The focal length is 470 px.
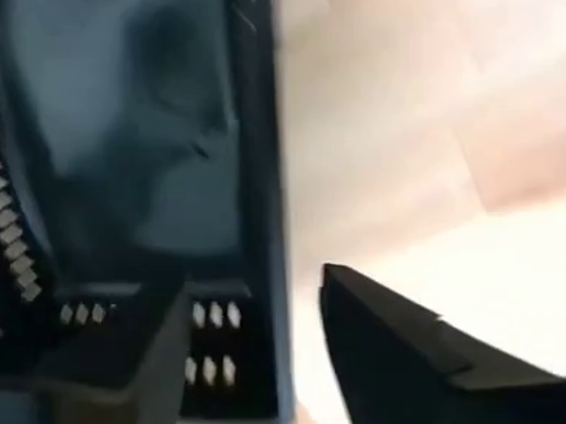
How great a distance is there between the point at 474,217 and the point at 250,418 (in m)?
0.106

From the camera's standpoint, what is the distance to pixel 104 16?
0.140 meters

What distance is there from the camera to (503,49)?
151 millimetres

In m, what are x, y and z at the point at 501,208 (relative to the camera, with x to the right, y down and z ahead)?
(0.077, -0.002, 0.178)

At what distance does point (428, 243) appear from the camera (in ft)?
0.606

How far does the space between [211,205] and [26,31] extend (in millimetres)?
87

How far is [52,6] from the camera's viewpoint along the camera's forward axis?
13.9 cm

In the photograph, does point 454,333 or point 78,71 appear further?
point 78,71

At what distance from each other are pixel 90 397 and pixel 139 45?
129 millimetres

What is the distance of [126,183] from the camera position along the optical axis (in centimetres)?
16.9

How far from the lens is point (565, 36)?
150mm

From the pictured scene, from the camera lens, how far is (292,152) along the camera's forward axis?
0.166 metres

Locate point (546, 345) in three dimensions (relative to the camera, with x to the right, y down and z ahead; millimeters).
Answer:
(107, 55, 210)

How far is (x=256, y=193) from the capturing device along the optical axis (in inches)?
6.29

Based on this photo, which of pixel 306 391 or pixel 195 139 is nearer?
pixel 195 139

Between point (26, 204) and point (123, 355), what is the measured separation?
0.449ft

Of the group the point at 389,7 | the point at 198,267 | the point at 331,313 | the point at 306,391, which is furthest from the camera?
the point at 306,391

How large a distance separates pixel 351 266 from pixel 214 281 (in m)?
0.055

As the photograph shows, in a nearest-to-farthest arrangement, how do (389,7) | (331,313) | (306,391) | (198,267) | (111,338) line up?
(111,338) → (331,313) → (389,7) → (198,267) → (306,391)

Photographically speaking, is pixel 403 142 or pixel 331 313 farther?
pixel 403 142

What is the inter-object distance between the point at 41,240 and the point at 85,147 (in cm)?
4.7

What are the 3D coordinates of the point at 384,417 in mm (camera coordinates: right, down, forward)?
(16, 34, 80)

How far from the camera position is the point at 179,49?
14.5 cm
